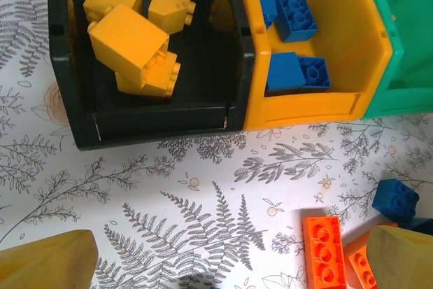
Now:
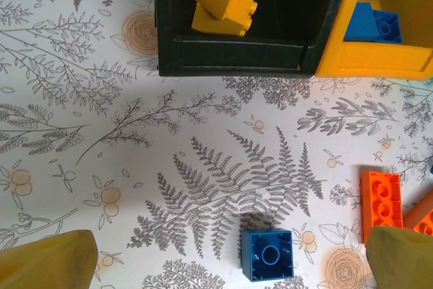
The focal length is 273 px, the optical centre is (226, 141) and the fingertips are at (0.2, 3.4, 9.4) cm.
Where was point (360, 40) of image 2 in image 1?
[284, 91]
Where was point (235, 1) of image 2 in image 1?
[155, 66]
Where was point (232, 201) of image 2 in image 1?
[169, 266]
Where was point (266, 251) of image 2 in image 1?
out of view
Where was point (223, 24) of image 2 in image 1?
[145, 90]
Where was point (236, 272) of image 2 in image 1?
out of view
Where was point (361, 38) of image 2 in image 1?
[286, 88]
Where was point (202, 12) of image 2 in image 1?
[122, 79]
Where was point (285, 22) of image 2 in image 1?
[214, 77]
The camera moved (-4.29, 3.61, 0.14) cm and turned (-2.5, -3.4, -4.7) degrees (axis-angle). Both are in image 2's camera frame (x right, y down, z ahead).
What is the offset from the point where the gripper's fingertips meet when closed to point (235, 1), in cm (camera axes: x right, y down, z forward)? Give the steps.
Same point in image 1: (155, 66)
Lens distortion: small
Without the rotation = (155, 66) rotated by (2.5, 3.4, 4.7) degrees = (178, 49)
Shift in x = 178 - 235 = -57 px
Pixels from centre = 178 - 226 = -48 px
Depth = (focal length * move right - pixels from centre * move ahead) / shift = (273 * (-4.29) - (-48) * 0.14) / (-57) = (-1171.17 - (-6.72)) / (-57) = -1164.45 / (-57) = 20.4 cm
Right of the camera = (x - centre x) * depth / focal length = (235 - 226) * 20.4 / 273 = 0.7 cm
Down from the camera = (y - centre y) * depth / focal length = (1 - 141) * 20.4 / 273 = -10.5 cm
From the fingertips = (right, down, depth) - fingertips = (0.7, -10.5, 20.4) - (0.2, 3.4, 9.4) = (0.5, -13.9, 11.0) cm
Would the fingertips close on that exact spot? no
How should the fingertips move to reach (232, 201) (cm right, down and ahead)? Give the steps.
Same point in image 1: (169, 266)
Lens distortion: small
Without the rotation = (169, 266) rotated by (2.5, 3.4, 4.7) degrees = (177, 246)
Shift in x = 177 - 232 = -55 px
Pixels from centre = 177 - 226 = -49 px
Depth = (focal length * move right - pixels from centre * move ahead) / shift = (273 * (-4.29) - (-49) * 0.14) / (-55) = (-1171.17 - (-6.86)) / (-55) = -1164.31 / (-55) = 21.2 cm
Right of the camera = (x - centre x) * depth / focal length = (232 - 226) * 21.2 / 273 = 0.5 cm
Down from the camera = (y - centre y) * depth / focal length = (201 - 141) * 21.2 / 273 = 4.7 cm
From the fingertips = (right, down, depth) - fingertips = (0.5, 4.7, 21.2) - (0.2, 3.4, 9.4) = (0.3, 1.3, 11.8) cm
Would the fingertips close on that exact spot? no
